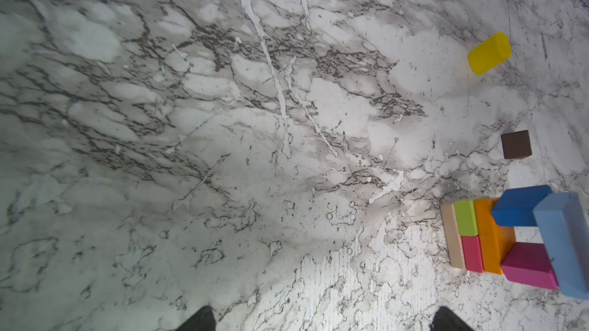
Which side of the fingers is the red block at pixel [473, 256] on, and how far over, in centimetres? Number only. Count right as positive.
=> 13.5
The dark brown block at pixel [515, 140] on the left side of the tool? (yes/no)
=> No.
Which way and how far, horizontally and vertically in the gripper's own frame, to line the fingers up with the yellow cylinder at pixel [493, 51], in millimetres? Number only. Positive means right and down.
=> 191, -106
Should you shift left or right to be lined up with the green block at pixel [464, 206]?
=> right
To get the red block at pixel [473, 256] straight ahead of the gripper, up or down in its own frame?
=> down
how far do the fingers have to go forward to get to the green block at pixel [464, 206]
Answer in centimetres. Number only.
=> 11.1
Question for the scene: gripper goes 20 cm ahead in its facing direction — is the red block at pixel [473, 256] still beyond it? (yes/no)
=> No.
